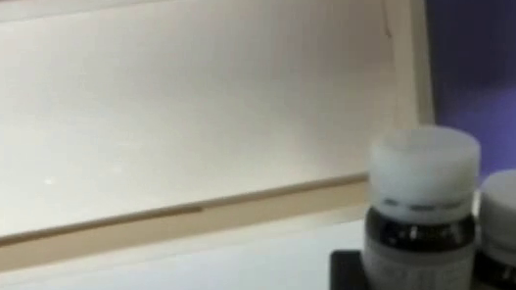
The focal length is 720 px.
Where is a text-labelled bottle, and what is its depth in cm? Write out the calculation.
Pixel: (426, 158)
Endpoints: (365, 268), (471, 275)
Size in the image = √((471 - 365)² + (275 - 268)²) = 106 px
Physical size ≈ 2.2 cm
Distance from the camera = focal length × physical size / size in the image = 720 × 2.2 / 106 = 14.9 cm
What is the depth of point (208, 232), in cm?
27.3
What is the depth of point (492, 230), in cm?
15.0
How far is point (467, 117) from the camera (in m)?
0.286
